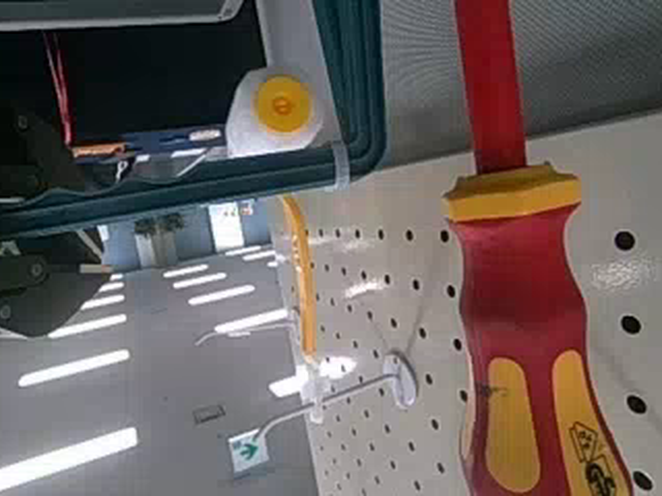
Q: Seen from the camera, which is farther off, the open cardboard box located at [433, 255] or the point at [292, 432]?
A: not in this picture
Q: is there a handle here
(Y/N)
A: Y
